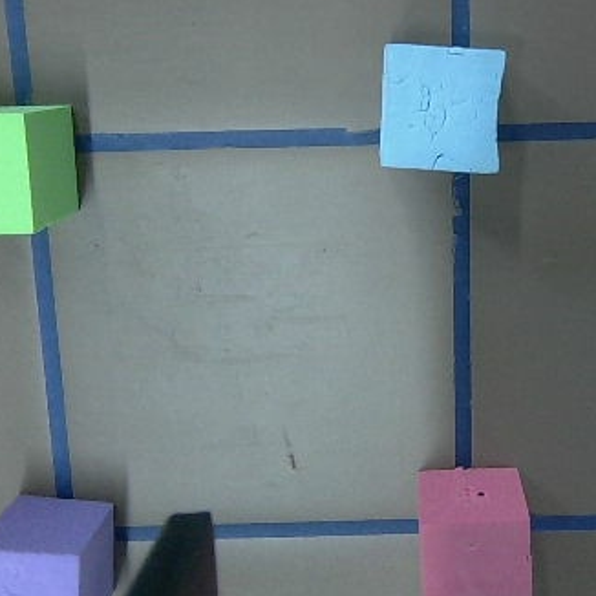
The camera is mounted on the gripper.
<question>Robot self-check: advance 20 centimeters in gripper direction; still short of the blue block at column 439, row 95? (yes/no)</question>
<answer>yes</answer>
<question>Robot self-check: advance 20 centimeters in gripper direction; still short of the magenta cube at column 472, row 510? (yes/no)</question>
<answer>yes</answer>
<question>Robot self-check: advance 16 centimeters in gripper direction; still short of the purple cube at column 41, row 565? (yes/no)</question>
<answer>yes</answer>
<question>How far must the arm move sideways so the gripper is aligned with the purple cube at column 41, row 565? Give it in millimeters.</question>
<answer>210 millimeters to the left</answer>
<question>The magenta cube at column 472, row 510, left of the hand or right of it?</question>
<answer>right</answer>
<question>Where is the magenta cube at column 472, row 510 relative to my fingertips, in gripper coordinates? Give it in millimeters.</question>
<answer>24 millimeters to the right, 136 millimeters down, 295 millimeters forward</answer>
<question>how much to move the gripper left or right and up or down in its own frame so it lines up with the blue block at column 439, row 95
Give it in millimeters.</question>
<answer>4 millimeters to the right, 90 millimeters up</answer>
